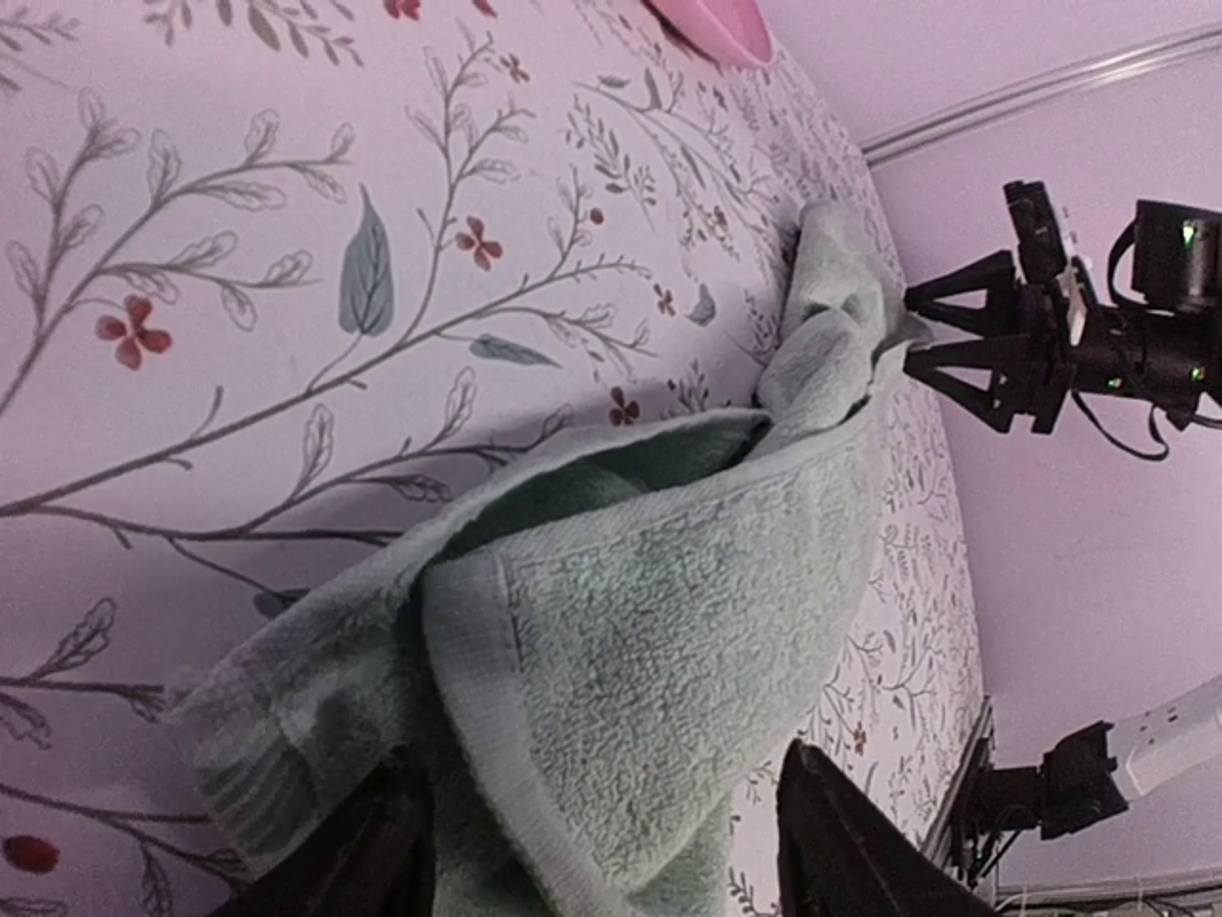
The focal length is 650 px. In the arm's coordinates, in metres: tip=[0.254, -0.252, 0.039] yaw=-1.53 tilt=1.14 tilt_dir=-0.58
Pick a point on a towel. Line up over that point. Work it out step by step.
Towel: at (617, 621)
Where the gripper would land: (530, 770)
Offset right in the picture: about 0.016 m
Offset up in the picture: about 0.028 m
Picture right, in the arm's axes = (cos(yaw), sin(yaw)) = (cos(-1.53), sin(-1.53)) = (0.041, -0.999)
Picture up, in the arm's axes = (-sin(yaw), cos(yaw)) = (0.999, 0.041)
Move = offset right * picture right + offset up * picture up = 0.016 * (0.041, -0.999) + 0.028 * (0.999, 0.041) = (0.029, -0.015) m
Goal = tip + move = (0.254, -0.252) + (0.029, -0.015) = (0.283, -0.267) m
Distance to move = sqrt(0.029^2 + (-0.015)^2) = 0.033 m
Lined up before the move (within 0.02 m)? 0.033 >= 0.02, so no
